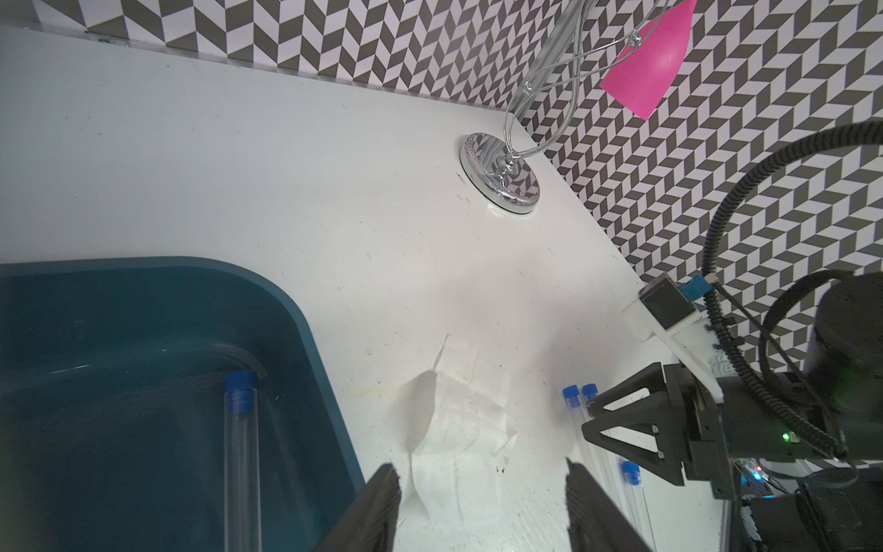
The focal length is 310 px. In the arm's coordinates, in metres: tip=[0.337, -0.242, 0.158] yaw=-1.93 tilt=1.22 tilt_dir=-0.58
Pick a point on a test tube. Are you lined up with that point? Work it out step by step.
Test tube: at (240, 384)
Where the gripper would land if lowered straight down: (352, 517)
Gap right in the picture ≈ -0.082 m
Gap up in the picture ≈ 0.056 m
Picture right, in the arm's axes = (cos(yaw), sin(yaw)) = (cos(-1.93), sin(-1.93)) = (-0.352, -0.936)
Picture up, in the arm's axes = (-sin(yaw), cos(yaw)) = (0.936, -0.352)
Move = gap right × picture right + gap up × picture up = -0.082 × (-0.352, -0.936) + 0.056 × (0.936, -0.352) = (0.081, 0.057) m
New position = tip + move = (0.337, -0.242) + (0.081, 0.057) = (0.418, -0.185) m
Length of the move = √(0.081² + 0.057²) = 0.099 m
Lined up (within 0.02 m)? 0.099 ≥ 0.02, so no
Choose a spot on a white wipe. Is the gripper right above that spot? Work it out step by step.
White wipe: at (455, 472)
Where the gripper would land if lowered straight down: (352, 517)
Gap right in the picture ≈ 0.071 m
Gap up in the picture ≈ 0.030 m
Picture right, in the arm's axes = (cos(yaw), sin(yaw)) = (cos(-1.93), sin(-1.93)) = (-0.352, -0.936)
Picture up, in the arm's axes = (-sin(yaw), cos(yaw)) = (0.936, -0.352)
Move = gap right × picture right + gap up × picture up = 0.071 × (-0.352, -0.936) + 0.030 × (0.936, -0.352) = (0.003, -0.077) m
New position = tip + move = (0.337, -0.242) + (0.003, -0.077) = (0.340, -0.319) m
Length of the move = √(0.003² + (-0.077)²) = 0.077 m
Lined up (within 0.02 m)? 0.077 ≥ 0.02, so no
